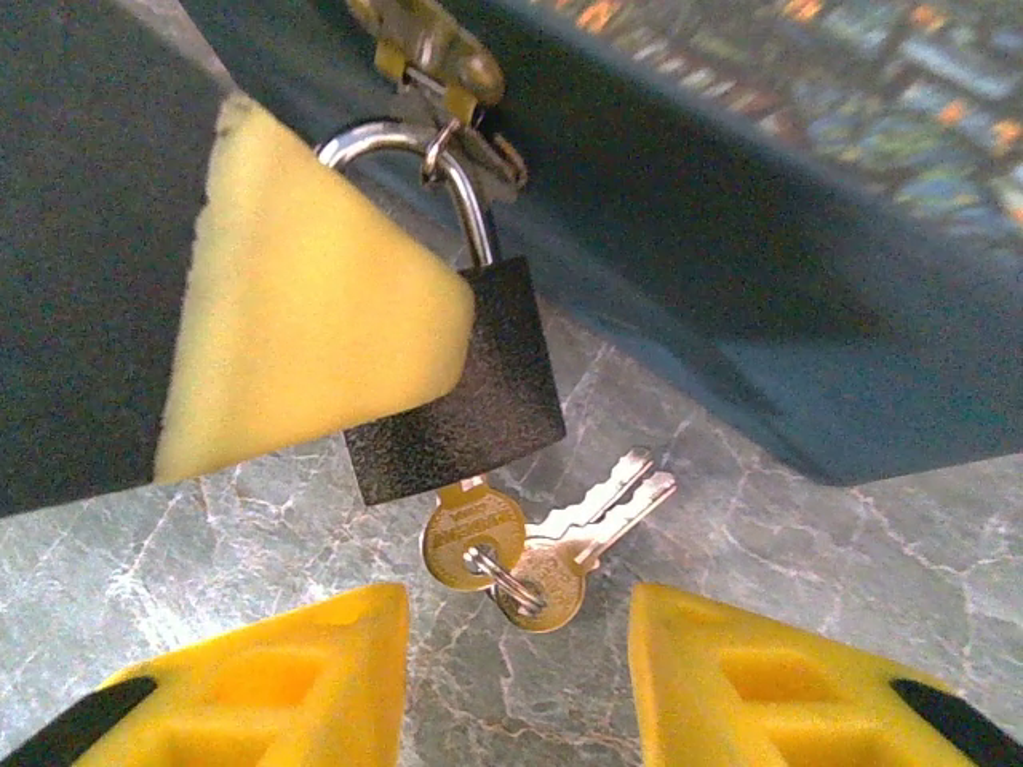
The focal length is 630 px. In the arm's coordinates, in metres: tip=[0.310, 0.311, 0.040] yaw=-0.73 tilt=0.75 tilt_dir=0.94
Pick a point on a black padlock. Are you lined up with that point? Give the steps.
Black padlock: pixel (481, 385)
Where the gripper would land, going straight down: (527, 607)
Gap right in the image: about -0.005 m
Gap up in the image: about 0.031 m
Image right, in the arm's axes = (cos(yaw), sin(yaw)) = (cos(-0.73), sin(-0.73)) = (0.745, -0.667)
Image up, in the arm's axes = (-sin(yaw), cos(yaw)) = (0.667, 0.745)
Move = gap right * image right + gap up * image up = -0.005 * (0.745, -0.667) + 0.031 * (0.667, 0.745) = (0.017, 0.026) m
Target = tip + move = (0.310, 0.311) + (0.017, 0.026) = (0.327, 0.337) m
Length of the move = sqrt(0.017^2 + 0.026^2) = 0.031 m
Lined up (within 0.02 m)? 0.031 >= 0.02, so no
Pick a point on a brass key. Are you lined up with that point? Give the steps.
Brass key: pixel (472, 536)
Where the gripper would land, going straight down: (527, 607)
Gap right in the image: about -0.009 m
Gap up in the image: about 0.011 m
Image right, in the arm's axes = (cos(yaw), sin(yaw)) = (cos(-0.73), sin(-0.73)) = (0.745, -0.667)
Image up, in the arm's axes = (-sin(yaw), cos(yaw)) = (0.667, 0.745)
Move = gap right * image right + gap up * image up = -0.009 * (0.745, -0.667) + 0.011 * (0.667, 0.745) = (0.001, 0.014) m
Target = tip + move = (0.310, 0.311) + (0.001, 0.014) = (0.311, 0.325) m
Length of the move = sqrt(0.001^2 + 0.014^2) = 0.014 m
Lined up (within 0.02 m)? 0.014 < 0.02, so yes
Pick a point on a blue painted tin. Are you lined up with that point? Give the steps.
Blue painted tin: pixel (752, 272)
Where the gripper would land, going straight down: (527, 607)
Gap right in the image: about 0.029 m
Gap up in the image: about 0.038 m
Image right, in the arm's axes = (cos(yaw), sin(yaw)) = (cos(-0.73), sin(-0.73)) = (0.745, -0.667)
Image up, in the arm's axes = (-sin(yaw), cos(yaw)) = (0.667, 0.745)
Move = gap right * image right + gap up * image up = 0.029 * (0.745, -0.667) + 0.038 * (0.667, 0.745) = (0.047, 0.009) m
Target = tip + move = (0.310, 0.311) + (0.047, 0.009) = (0.357, 0.320) m
Length of the move = sqrt(0.047^2 + 0.009^2) = 0.048 m
Lined up (within 0.02 m)? 0.048 >= 0.02, so no
